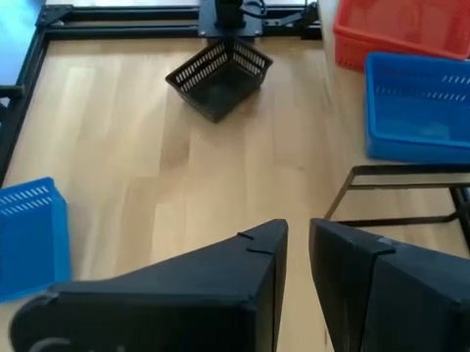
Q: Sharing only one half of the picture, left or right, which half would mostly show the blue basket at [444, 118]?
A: right
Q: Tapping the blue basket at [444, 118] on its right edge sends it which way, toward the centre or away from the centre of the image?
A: toward the centre
